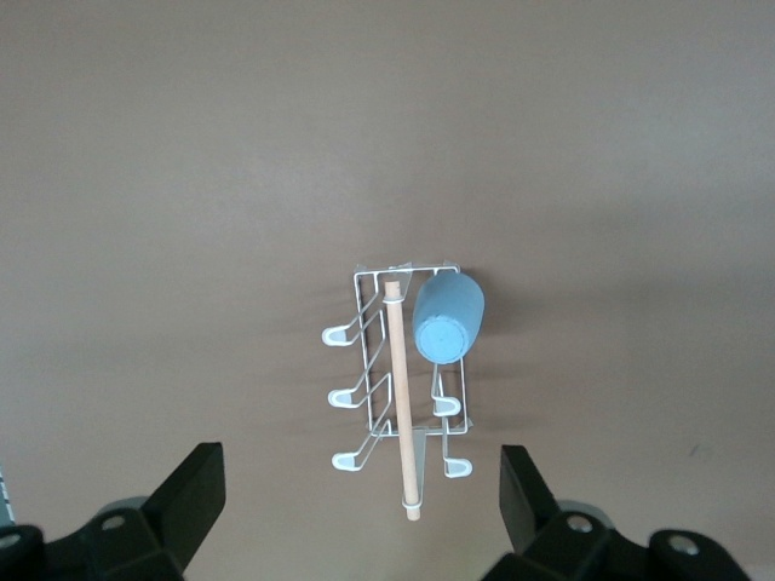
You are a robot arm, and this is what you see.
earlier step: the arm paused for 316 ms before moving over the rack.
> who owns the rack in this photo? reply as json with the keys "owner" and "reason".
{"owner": null, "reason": "can't tell who owns it from a photo"}
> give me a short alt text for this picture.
blue cup on a white wire rack, seen from above an open gripper
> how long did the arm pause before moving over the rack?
it paused for 316 ms.
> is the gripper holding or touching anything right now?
no, the gripper is open and isn't holding or touching anything.
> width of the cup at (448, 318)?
~72 millimeters.
